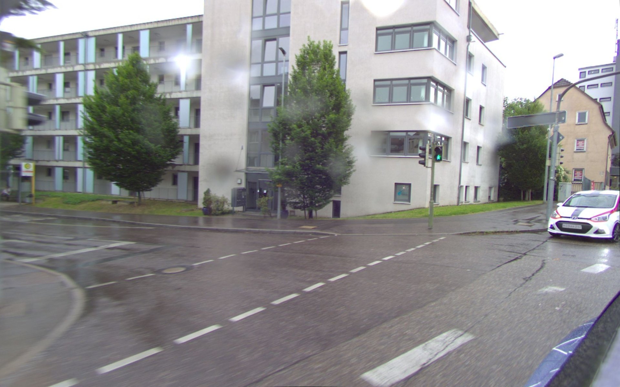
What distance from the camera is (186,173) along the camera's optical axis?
28.5 m

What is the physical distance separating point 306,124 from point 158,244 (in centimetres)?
823

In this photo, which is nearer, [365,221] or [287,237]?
[287,237]

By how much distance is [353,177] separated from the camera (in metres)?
19.2

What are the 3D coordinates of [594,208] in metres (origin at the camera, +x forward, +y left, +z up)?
(9.75, -8.80, -0.55)

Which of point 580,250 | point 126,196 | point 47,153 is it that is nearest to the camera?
point 580,250

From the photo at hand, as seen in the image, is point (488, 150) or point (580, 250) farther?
point (488, 150)

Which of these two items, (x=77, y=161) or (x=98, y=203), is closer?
(x=98, y=203)

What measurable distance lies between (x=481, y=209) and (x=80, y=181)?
3334 cm

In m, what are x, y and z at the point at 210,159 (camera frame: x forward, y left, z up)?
(22.43, 6.71, 2.07)

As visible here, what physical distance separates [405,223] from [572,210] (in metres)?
5.38

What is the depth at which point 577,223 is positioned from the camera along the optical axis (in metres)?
9.74

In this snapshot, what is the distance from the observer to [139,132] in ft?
69.1

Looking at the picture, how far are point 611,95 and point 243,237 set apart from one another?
270ft

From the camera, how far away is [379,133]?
22.2m

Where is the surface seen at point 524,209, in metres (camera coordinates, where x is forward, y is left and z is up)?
(16.71, -11.42, -0.99)

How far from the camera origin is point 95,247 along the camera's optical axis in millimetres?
9748

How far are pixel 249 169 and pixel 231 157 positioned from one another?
153 centimetres

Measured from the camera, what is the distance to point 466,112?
21.3m

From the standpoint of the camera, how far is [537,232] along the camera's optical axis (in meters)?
11.1

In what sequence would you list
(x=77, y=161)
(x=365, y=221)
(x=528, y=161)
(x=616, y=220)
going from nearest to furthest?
(x=616, y=220)
(x=365, y=221)
(x=528, y=161)
(x=77, y=161)

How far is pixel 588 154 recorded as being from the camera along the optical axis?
32.7 m

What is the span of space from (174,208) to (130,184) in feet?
11.4
